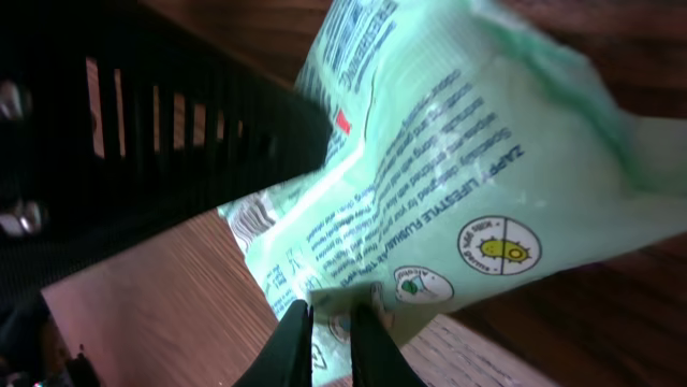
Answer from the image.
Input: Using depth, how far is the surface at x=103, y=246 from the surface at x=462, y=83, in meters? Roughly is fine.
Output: The direct distance between the surface at x=103, y=246 and the surface at x=462, y=83 works out to 0.08 meters.
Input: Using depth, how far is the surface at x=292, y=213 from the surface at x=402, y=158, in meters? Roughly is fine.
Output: The direct distance between the surface at x=292, y=213 and the surface at x=402, y=158 works out to 0.05 meters.
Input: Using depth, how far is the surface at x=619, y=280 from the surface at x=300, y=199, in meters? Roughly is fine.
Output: The direct distance between the surface at x=619, y=280 and the surface at x=300, y=199 works out to 0.08 meters.
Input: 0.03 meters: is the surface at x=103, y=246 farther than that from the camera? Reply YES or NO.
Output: YES
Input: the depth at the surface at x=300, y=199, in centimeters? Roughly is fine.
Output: Seen from the camera, the surface at x=300, y=199 lies at a depth of 10 centimeters.
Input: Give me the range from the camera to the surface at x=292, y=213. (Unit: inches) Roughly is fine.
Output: The distance from the camera to the surface at x=292, y=213 is 4 inches.
